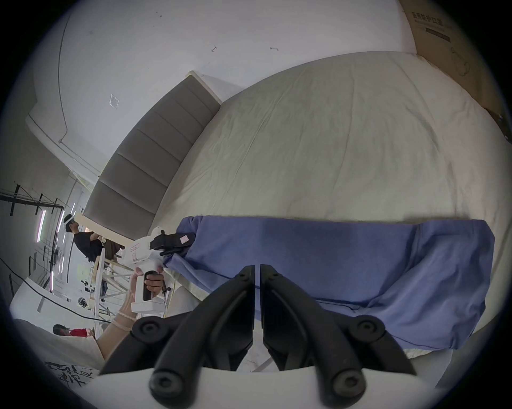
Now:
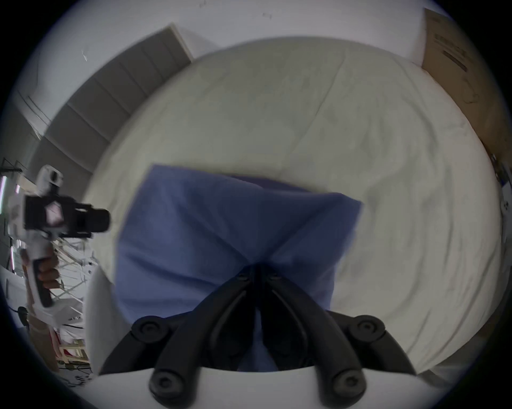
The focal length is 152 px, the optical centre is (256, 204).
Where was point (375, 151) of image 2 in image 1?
[389, 172]
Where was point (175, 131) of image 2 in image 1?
[239, 178]
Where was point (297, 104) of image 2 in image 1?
[329, 146]
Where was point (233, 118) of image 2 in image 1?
[286, 165]
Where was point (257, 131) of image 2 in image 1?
[306, 174]
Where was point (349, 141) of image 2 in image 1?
[370, 170]
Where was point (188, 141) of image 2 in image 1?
[254, 186]
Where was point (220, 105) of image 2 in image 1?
[271, 154]
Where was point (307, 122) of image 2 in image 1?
[339, 162]
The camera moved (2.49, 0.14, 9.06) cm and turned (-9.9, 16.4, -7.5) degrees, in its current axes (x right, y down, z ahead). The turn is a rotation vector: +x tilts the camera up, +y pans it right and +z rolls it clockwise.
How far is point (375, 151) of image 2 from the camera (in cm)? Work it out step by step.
In image 1: (389, 172)
Lens distortion: too large to triangulate
Estimated depth ≈ 13.6 cm
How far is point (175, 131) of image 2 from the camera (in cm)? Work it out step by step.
In image 1: (239, 178)
Lens distortion: too large to triangulate
Estimated depth ≈ 24.8 cm
